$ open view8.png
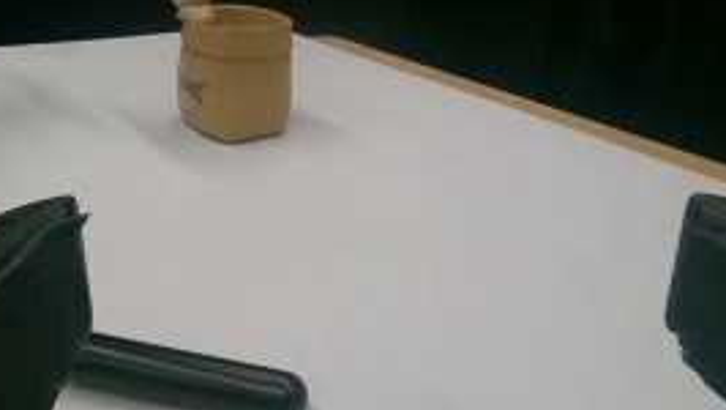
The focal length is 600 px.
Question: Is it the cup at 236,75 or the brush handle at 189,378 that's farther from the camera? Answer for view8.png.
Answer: The cup.

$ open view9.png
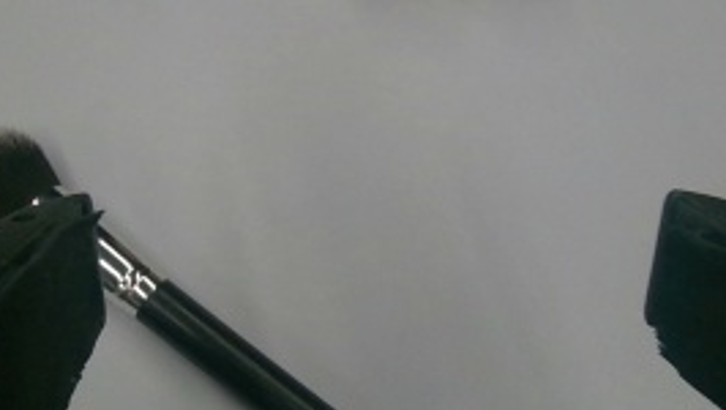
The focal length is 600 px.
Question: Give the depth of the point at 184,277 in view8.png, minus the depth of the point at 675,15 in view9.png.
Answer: -9.5 centimetres.

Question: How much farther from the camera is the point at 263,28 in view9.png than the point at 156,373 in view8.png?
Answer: 8.1 centimetres.

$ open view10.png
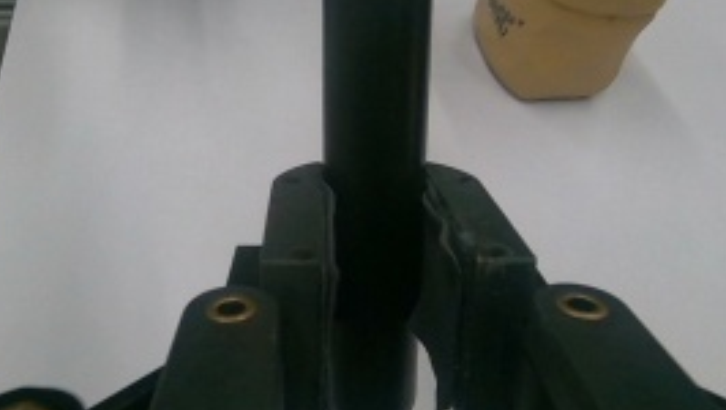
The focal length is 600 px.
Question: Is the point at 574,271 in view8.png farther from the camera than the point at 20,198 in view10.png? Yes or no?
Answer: Yes.

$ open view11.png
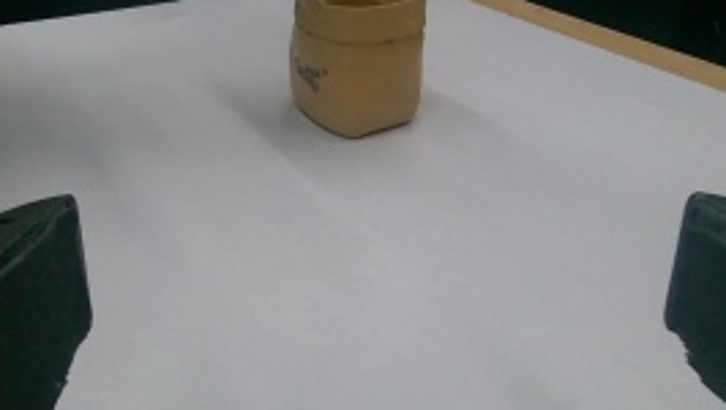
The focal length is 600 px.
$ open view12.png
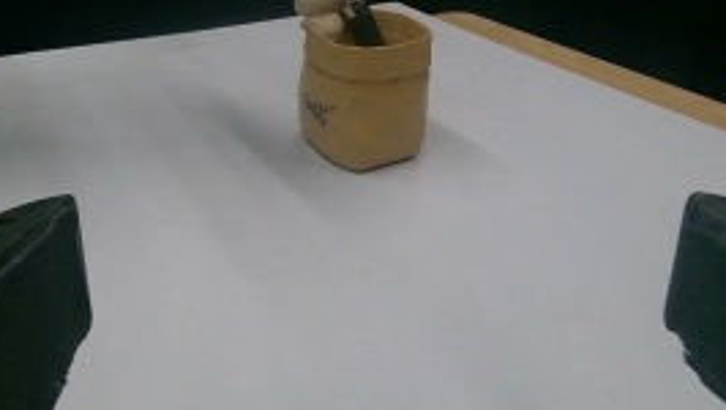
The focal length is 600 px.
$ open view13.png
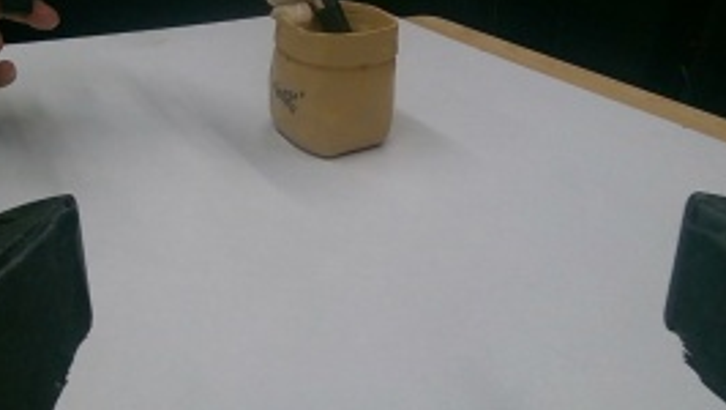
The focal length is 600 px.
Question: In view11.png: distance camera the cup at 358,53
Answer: 31.4 centimetres.

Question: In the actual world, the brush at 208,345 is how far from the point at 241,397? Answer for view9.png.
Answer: 2.0 centimetres.

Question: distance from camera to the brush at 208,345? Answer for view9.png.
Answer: 19.2 centimetres.

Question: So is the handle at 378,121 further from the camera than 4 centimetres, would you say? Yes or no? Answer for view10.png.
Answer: Yes.

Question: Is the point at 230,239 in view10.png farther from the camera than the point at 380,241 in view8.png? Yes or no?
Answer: No.

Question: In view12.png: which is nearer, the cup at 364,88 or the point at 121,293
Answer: The point at 121,293.

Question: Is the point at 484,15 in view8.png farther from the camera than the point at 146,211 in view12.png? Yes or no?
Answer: Yes.

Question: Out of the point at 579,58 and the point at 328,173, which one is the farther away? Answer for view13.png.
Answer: The point at 579,58.

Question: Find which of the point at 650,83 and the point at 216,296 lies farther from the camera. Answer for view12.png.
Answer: The point at 650,83.

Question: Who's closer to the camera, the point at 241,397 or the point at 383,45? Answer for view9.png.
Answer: The point at 241,397.

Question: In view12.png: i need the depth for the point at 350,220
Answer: 31.3 centimetres.

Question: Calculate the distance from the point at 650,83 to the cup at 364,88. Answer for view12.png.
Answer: 33.2 centimetres.

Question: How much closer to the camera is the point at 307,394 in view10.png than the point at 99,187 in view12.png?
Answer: 25.6 centimetres.

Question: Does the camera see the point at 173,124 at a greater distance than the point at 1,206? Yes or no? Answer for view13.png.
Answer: Yes.

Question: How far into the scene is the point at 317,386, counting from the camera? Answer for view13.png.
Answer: 21.2 centimetres.

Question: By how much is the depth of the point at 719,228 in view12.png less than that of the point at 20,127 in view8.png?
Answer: 29.9 centimetres.

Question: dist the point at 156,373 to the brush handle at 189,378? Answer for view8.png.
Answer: 1.1 centimetres.

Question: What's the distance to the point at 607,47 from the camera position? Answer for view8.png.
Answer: 135.1 centimetres.

